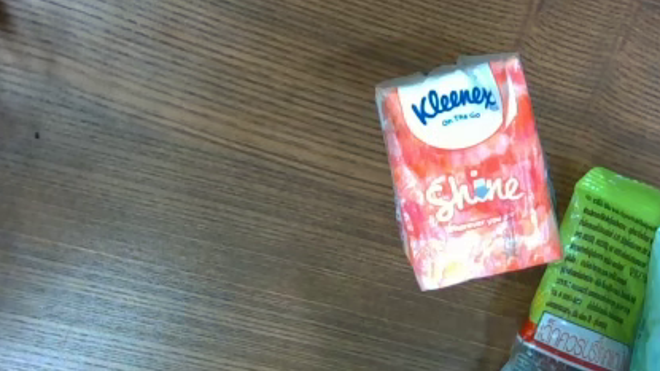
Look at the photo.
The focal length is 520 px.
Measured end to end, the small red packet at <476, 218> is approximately 2.9 inches.
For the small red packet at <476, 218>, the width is 2.0 inches.
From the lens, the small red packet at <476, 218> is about 7.1 inches away.
